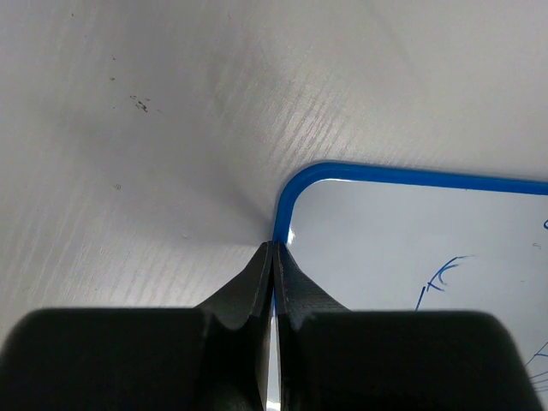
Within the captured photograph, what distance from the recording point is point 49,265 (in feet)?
0.46

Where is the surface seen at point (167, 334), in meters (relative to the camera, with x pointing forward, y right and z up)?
(0.031, -0.010, -0.011)

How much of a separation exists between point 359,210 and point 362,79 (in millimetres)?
57

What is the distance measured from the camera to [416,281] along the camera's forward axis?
0.18 m

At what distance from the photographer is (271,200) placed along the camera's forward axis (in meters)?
0.14

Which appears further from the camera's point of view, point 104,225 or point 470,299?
point 470,299

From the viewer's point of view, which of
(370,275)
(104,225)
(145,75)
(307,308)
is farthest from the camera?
(370,275)

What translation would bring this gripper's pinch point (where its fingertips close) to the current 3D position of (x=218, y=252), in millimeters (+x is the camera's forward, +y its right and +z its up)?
(2, -24, -1)

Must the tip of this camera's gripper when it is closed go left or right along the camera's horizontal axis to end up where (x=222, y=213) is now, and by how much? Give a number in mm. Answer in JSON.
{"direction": "left", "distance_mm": 21}

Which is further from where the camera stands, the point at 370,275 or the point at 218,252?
the point at 370,275

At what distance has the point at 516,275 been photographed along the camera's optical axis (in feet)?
0.64

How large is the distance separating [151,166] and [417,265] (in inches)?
5.48

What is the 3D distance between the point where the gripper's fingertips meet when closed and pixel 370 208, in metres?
0.05

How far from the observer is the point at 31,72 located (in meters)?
0.11

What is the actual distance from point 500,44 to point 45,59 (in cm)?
16.8

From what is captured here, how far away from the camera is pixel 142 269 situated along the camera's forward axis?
14.8 cm

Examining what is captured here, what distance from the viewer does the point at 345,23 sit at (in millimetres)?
120

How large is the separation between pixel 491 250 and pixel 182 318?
19.7cm

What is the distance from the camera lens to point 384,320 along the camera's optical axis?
0.105ft

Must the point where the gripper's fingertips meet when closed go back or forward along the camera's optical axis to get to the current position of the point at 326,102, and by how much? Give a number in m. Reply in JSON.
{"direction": "back", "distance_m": 0.019}

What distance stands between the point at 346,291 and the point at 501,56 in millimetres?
126

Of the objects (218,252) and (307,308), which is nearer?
(307,308)

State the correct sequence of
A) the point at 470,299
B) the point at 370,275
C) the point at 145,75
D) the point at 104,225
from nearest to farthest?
the point at 145,75 < the point at 104,225 < the point at 370,275 < the point at 470,299

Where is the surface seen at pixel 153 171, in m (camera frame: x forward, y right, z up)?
(0.130, -0.048, 0.015)

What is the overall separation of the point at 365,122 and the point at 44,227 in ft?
0.45

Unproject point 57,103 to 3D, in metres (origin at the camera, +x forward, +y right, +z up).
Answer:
(0.114, -0.075, 0.037)

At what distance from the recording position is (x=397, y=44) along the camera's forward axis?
0.13m
